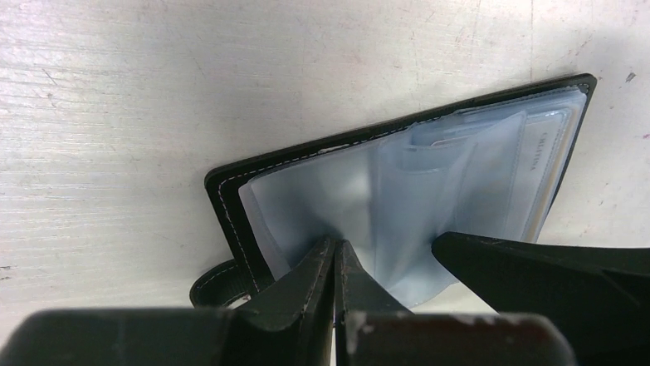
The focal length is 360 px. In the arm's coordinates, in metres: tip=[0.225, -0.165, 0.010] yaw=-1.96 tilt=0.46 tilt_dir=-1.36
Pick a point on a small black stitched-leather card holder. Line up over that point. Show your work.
Small black stitched-leather card holder: at (453, 168)
Where the gripper would land: (331, 237)
Gap right in the picture ≈ 0.051 m
Gap up in the picture ≈ 0.026 m
Picture right, in the arm's axes = (cos(yaw), sin(yaw)) = (cos(-1.96), sin(-1.96)) = (-0.379, -0.925)
Picture up, in the arm's axes = (-sin(yaw), cos(yaw)) = (0.925, -0.379)
Move = gap right · picture right + gap up · picture up = 0.051 · (-0.379, -0.925) + 0.026 · (0.925, -0.379) = (0.005, -0.057) m
New position = tip + move = (0.225, -0.165) + (0.005, -0.057) = (0.230, -0.222) m
Distance to move = √(0.005² + (-0.057)²) = 0.057 m
Lined up before moving (within 0.02 m)? 0.057 ≥ 0.02, so no
